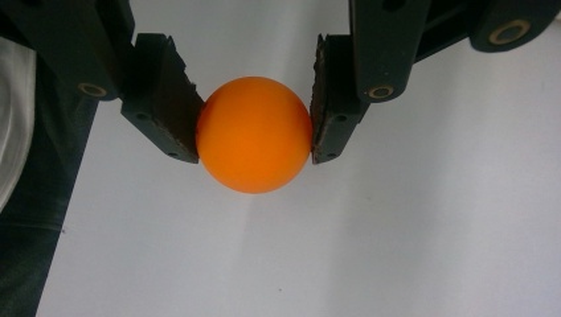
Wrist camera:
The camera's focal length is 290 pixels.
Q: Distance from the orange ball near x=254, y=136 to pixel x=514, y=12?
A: 56mm
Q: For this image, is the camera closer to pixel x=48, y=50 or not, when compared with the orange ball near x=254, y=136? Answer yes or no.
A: yes
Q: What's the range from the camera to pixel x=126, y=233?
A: 164mm
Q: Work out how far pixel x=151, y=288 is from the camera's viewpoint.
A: 160mm
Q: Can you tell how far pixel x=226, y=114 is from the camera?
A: 77mm
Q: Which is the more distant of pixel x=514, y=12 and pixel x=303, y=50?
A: pixel x=303, y=50
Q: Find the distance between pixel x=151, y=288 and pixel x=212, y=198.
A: 60mm
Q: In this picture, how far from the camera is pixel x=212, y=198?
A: 169mm
